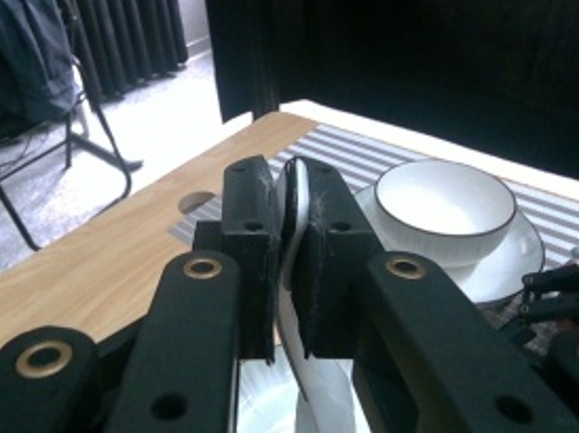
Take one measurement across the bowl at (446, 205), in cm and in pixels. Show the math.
Physical size ≈ 11.2 cm
Edges: (375, 188), (506, 234)
Apparent size = √((506 - 375)² + (234 - 188)²) = 139 px
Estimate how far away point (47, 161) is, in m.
1.956
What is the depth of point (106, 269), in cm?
48.1
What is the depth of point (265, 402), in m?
0.324
